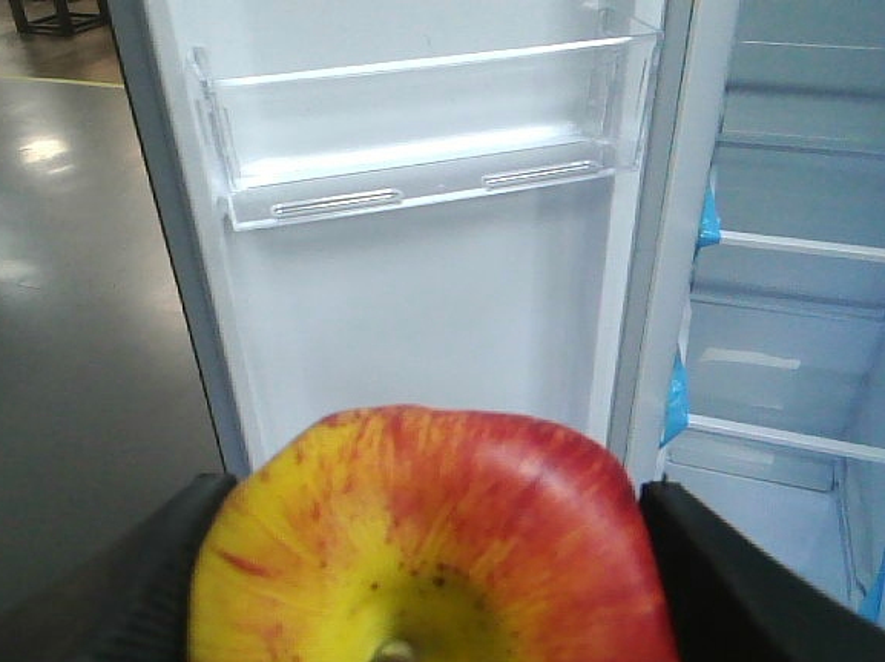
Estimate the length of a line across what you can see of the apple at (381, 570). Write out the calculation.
Physical span ≈ 5.6 cm
Edges: (195, 570), (655, 570)
Span in the image = 655 - 195 = 460 px
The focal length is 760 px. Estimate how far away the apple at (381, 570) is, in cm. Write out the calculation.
Distance from the camera = focal length × physical span / span in the image = 760 × 5.6 / 460 = 9.3 cm
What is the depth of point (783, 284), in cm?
118.8
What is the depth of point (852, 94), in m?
1.024
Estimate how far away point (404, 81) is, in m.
0.506
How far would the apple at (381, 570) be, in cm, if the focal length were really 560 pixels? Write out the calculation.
Distance from the camera = focal length × physical span / span in the image = 560 × 5.6 / 460 = 6.8 cm
